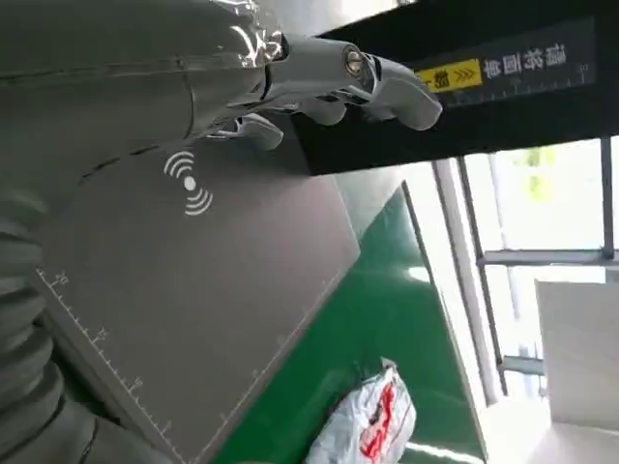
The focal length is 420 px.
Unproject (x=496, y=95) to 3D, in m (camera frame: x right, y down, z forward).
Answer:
(0.162, -0.118, 0.347)

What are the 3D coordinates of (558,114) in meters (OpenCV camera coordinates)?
(0.206, -0.097, 0.328)

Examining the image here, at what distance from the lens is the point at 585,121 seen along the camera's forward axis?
320 millimetres

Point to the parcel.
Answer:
[363,426]

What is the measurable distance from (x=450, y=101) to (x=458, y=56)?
3.9 cm

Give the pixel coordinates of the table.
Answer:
[209, 280]

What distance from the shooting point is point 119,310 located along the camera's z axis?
0.31 metres

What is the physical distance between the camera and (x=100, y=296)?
296 millimetres

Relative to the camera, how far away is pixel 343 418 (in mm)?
542

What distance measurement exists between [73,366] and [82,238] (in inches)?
3.40

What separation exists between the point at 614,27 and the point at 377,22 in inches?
7.33

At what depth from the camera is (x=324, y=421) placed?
53.7 cm

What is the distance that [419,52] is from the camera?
0.36 m

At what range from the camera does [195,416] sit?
35.5 centimetres

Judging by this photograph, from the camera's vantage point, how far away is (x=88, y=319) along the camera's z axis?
289 mm

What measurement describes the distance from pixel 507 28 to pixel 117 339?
1.250 ft
